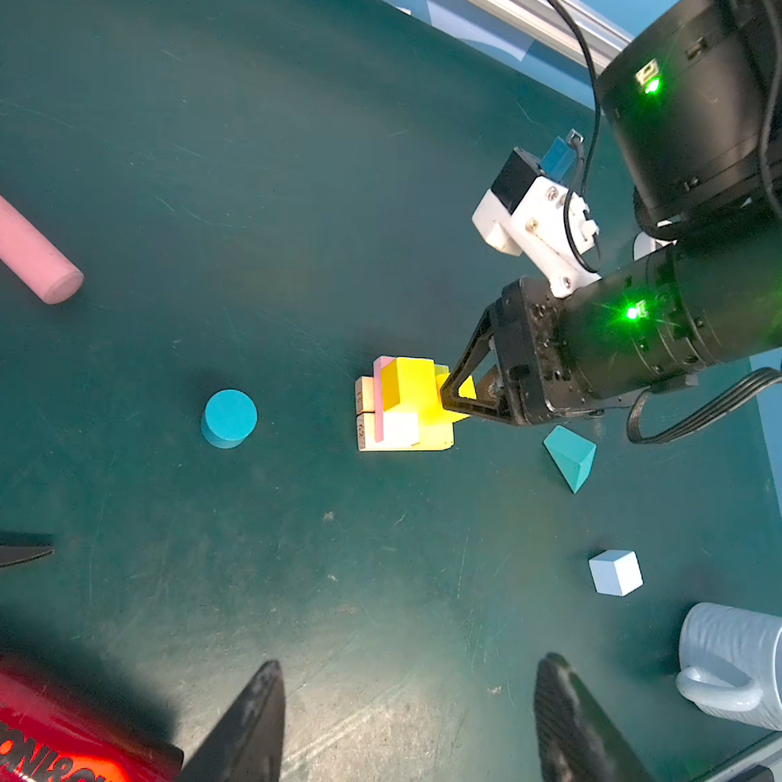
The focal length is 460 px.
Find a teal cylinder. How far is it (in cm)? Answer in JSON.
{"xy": [229, 418], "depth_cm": 27.8}
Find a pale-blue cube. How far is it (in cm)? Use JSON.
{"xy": [614, 571], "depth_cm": 41.5}
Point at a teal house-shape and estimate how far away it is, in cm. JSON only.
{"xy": [571, 457], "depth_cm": 42.6}
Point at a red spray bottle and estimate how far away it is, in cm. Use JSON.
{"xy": [12, 729], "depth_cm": 20.1}
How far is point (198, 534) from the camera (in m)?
0.286
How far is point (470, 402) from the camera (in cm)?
29.2
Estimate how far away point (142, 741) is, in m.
0.234
